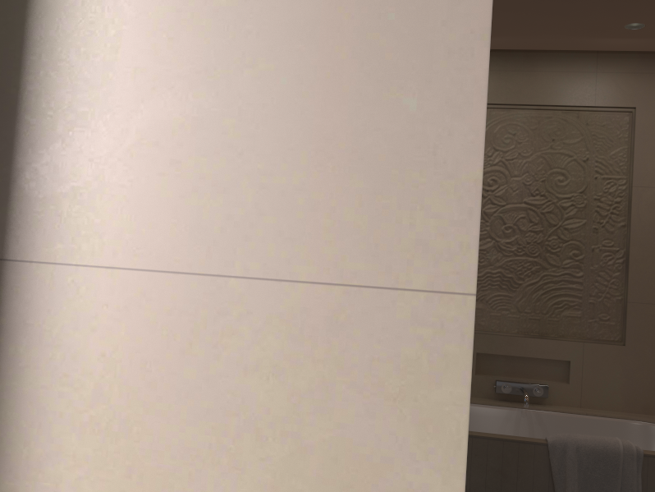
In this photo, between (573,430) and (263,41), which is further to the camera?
(573,430)

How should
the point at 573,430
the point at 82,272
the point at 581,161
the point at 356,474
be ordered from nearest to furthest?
the point at 356,474 < the point at 82,272 < the point at 573,430 < the point at 581,161

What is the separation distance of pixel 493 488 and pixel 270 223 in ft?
9.17

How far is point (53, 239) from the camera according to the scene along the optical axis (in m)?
0.66

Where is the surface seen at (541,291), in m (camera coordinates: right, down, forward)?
(1.21, 0.25, 4.18)

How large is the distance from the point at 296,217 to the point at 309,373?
133 millimetres

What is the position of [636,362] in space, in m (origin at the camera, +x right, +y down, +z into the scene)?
(1.68, 0.63, 4.06)

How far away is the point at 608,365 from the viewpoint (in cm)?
408

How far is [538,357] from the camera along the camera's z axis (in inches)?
163

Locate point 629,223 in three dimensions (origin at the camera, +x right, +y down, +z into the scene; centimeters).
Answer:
(167, -13, 412)

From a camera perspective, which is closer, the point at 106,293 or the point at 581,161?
the point at 106,293

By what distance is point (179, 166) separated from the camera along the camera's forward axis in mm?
646

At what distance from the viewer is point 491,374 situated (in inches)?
166

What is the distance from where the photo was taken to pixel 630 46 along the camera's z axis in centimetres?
394

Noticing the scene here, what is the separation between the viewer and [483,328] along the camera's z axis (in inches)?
166

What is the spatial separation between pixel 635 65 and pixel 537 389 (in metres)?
1.89

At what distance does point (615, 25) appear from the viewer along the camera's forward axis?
11.9 ft

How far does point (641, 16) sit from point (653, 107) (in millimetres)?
768

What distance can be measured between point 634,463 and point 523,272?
1392 mm

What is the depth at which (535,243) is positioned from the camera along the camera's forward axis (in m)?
4.20

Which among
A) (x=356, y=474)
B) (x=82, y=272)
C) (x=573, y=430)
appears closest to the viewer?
(x=356, y=474)

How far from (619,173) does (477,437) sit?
1.87 meters

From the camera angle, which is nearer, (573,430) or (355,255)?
(355,255)
